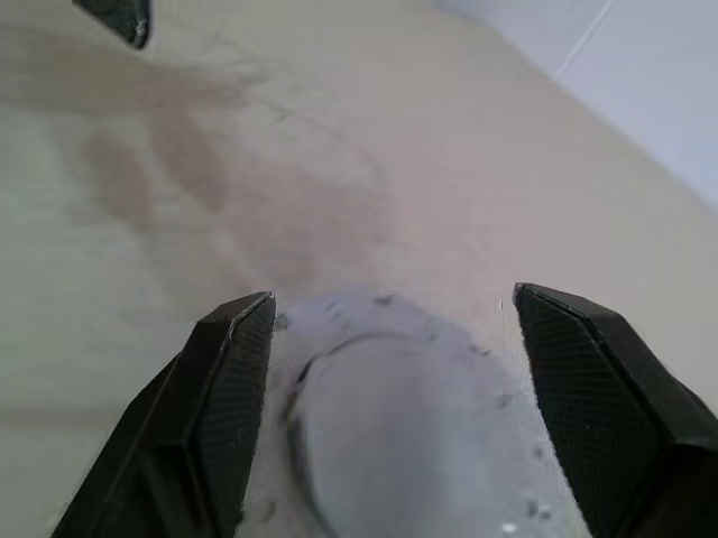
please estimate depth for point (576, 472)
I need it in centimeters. Maybe 7.8 cm.
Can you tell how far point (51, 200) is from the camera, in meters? 0.153 m from the camera.
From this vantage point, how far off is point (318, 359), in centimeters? Around 14.1 cm.
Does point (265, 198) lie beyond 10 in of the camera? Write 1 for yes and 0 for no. 0
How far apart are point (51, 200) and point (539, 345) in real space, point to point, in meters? The distance is about 0.162 m.
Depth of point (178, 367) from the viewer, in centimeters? It's roughly 6.9 cm from the lens.
